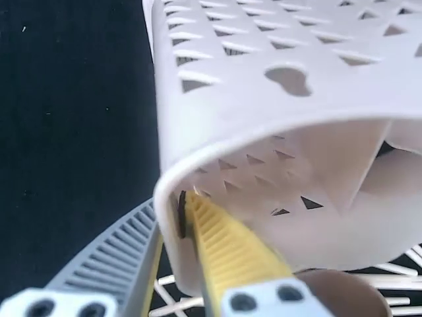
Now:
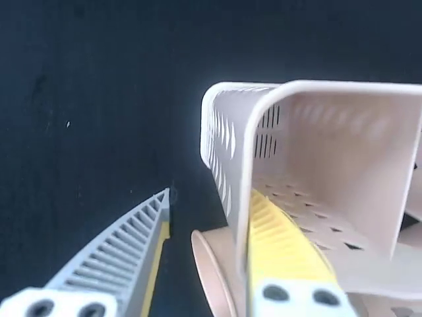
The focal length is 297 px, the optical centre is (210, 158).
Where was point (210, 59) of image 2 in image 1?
out of view
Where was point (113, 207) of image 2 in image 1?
[96, 127]
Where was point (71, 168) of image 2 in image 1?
[45, 82]
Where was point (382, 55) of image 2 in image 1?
out of view
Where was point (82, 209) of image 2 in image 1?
[62, 130]
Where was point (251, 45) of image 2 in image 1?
out of view
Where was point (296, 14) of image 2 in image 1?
out of view
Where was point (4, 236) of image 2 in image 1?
out of view
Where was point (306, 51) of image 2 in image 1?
out of view
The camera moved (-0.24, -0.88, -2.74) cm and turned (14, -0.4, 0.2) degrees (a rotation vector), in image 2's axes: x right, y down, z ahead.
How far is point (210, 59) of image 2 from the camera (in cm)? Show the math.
In image 1: out of view, so can't triangulate
Estimated depth ≈ 28.1 cm
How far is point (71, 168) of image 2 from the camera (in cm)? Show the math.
In image 1: (45, 82)
Lens distortion: small
Without the rotation = (45, 82) rotated by (-14, 0.4, -0.2) degrees = (53, 157)
Parallax in x = 53 - 71 = -18 px
Pixels from centre = 53 - 210 = -157 px
Depth = (focal length * move right - pixels from centre * move ahead) / parallax = (297 * (-0.24) - (-157) * (-2.74)) / (-18) = (-71.28 - 430.18) / (-18) = -501.46 / (-18) = 27.9 cm
